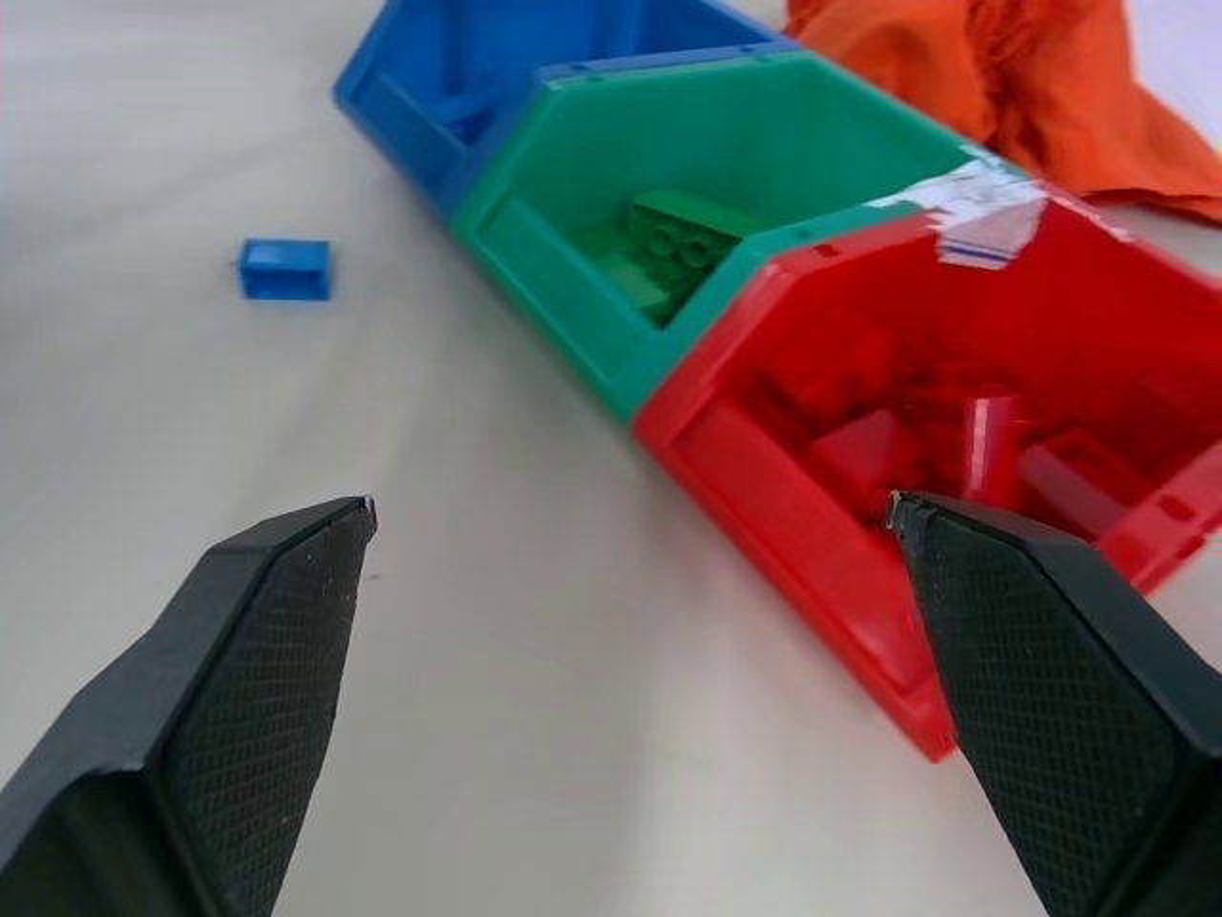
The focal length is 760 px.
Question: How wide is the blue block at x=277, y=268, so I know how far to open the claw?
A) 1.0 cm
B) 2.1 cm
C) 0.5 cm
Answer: B) 2.1 cm

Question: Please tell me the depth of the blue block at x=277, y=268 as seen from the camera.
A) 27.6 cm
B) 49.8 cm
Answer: A) 27.6 cm

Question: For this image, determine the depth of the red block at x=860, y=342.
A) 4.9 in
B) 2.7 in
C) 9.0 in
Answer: C) 9.0 in

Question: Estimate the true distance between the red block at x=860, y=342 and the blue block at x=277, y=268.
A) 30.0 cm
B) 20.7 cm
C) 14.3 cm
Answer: B) 20.7 cm

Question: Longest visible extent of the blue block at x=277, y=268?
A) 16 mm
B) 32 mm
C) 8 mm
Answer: B) 32 mm

